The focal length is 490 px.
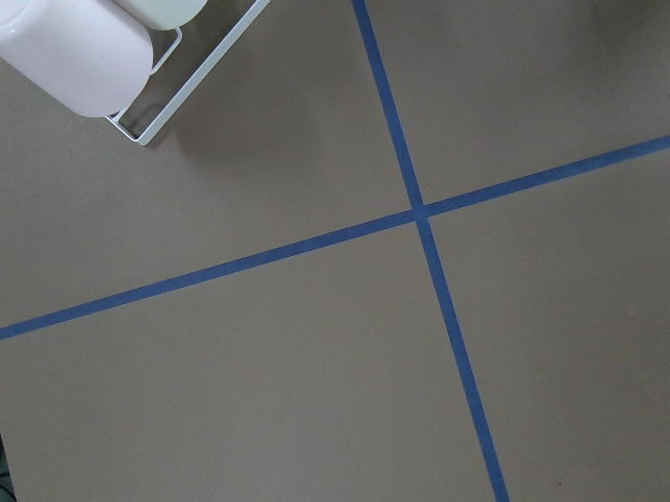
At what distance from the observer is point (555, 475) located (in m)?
0.382

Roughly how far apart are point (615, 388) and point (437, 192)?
0.206m

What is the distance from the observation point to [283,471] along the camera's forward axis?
0.405 metres

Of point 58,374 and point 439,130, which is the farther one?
point 58,374

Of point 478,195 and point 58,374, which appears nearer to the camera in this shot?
point 478,195

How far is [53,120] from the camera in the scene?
0.430m

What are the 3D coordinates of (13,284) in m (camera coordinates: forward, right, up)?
(0.432, -0.287, -0.028)

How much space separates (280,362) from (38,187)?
0.265m

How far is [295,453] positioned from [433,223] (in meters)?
0.222

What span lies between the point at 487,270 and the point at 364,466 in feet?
0.618

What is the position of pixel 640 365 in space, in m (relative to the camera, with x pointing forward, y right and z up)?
(0.376, 0.236, -0.087)

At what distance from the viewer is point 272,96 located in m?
0.409

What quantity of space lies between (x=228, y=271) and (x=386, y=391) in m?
0.165

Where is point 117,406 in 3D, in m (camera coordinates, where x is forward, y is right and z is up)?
(0.421, -0.188, -0.132)

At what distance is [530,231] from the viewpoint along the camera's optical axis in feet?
1.266

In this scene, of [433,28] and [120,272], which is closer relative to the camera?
[433,28]

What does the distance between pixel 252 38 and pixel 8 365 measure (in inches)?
14.13

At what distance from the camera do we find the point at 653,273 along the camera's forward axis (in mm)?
376

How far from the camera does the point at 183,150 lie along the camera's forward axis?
1.367 feet

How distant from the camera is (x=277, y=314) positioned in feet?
1.335

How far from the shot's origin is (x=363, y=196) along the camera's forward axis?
0.400m
